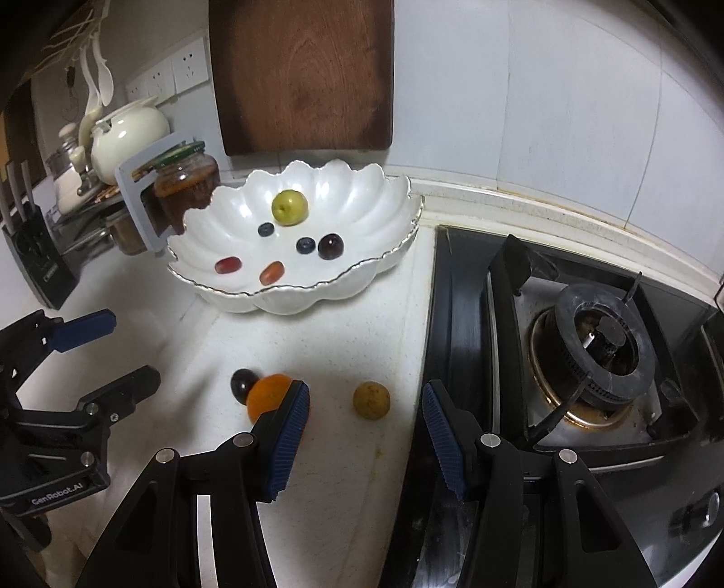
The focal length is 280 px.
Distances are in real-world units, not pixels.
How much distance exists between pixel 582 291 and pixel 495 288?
0.09 m

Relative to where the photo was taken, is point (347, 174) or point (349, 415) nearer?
point (349, 415)

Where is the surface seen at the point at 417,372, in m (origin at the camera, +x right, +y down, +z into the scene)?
(0.041, 0.048, 0.213)

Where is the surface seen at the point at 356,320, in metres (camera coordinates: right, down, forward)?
(-0.008, 0.008, 0.251)

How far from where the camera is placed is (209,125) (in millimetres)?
349

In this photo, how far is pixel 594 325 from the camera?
179 mm

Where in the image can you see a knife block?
(35, 253)

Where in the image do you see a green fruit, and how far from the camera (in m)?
(289, 206), 0.325 m

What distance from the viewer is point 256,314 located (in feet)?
0.85

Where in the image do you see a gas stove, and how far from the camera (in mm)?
(588, 335), 173 mm

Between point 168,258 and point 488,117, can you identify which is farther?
point 168,258

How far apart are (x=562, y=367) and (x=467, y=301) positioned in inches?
4.51

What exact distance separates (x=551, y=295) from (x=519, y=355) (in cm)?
13.7

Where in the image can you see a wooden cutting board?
[303, 73]

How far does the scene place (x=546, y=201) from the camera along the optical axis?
33.1 cm

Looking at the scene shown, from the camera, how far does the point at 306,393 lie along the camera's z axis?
0.11m

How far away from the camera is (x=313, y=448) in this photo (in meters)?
0.17

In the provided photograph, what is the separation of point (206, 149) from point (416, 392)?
0.52m

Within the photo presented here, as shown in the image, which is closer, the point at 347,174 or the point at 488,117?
the point at 488,117

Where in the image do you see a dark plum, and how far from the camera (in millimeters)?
[243,383], 184 millimeters

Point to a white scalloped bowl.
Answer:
(375, 199)

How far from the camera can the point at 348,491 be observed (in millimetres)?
154

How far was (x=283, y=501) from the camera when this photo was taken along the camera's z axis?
14.8cm
